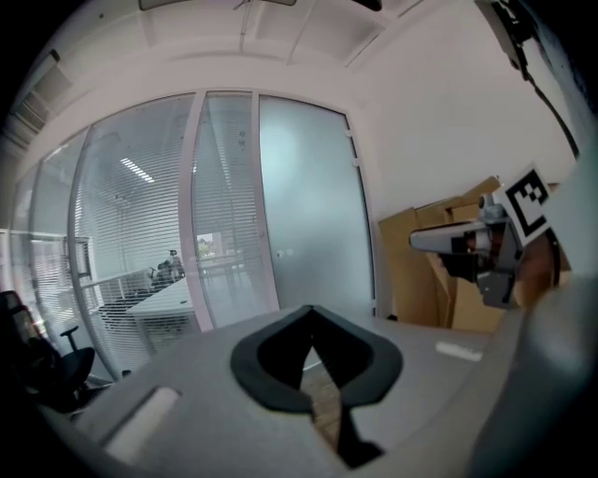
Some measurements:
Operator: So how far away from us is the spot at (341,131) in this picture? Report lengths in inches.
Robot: 43.2 in
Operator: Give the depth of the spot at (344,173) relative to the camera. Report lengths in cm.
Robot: 107.2 cm
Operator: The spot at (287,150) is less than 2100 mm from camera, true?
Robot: yes
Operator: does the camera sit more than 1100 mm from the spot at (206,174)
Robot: no
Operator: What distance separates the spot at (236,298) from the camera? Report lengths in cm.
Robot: 73.7 cm
